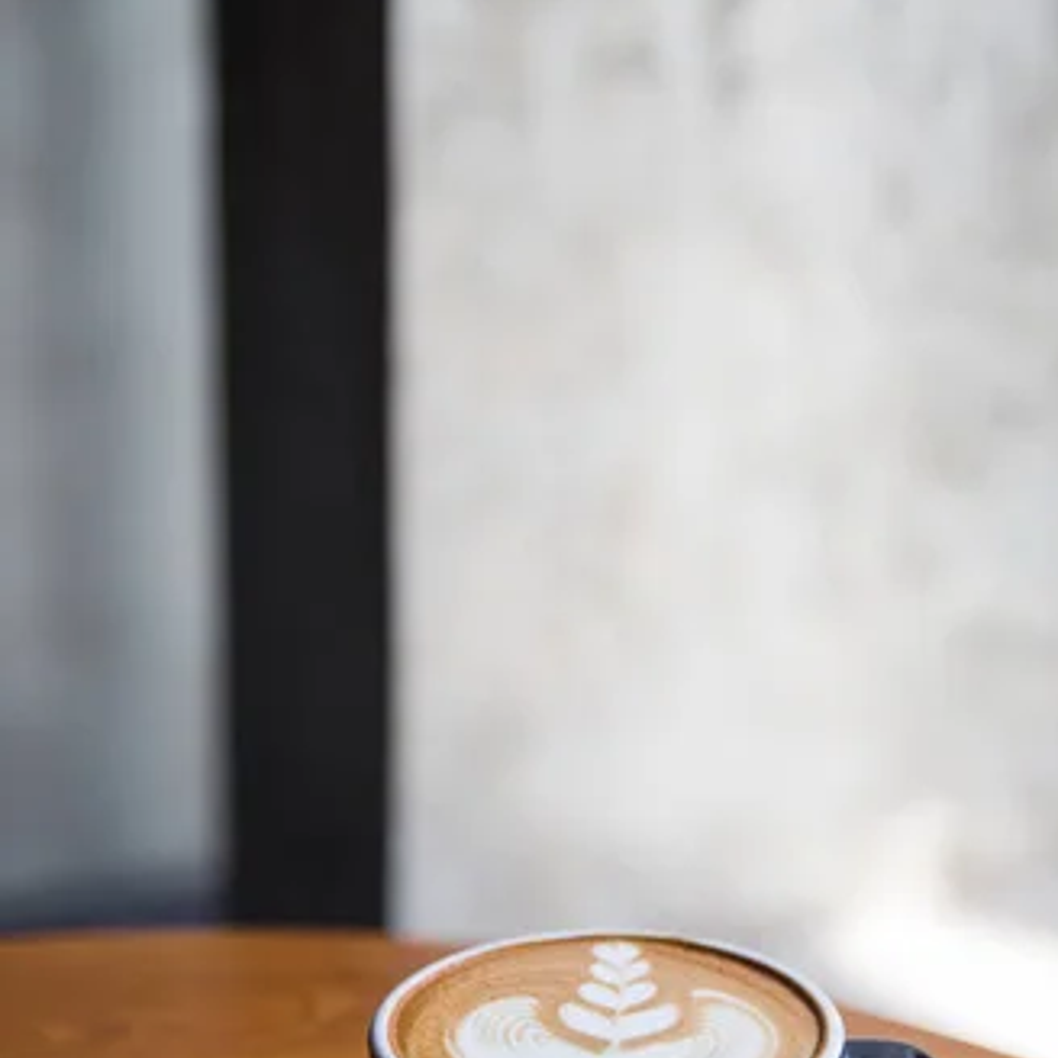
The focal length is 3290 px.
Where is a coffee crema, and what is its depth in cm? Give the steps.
Position in the image: (604, 1030)
Edge pixels: (391, 1027), (820, 1030)
Span in the image = sqrt((820 - 391)**2 + (1030 - 1027)**2) = 429 px
Actual span ~ 9.2 cm
Depth = focal length * actual span / span in the image = 3290 * 9.2 / 429 = 70.6 cm
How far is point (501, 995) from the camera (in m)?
0.719
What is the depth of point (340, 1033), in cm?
84.9
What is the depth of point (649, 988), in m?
0.725
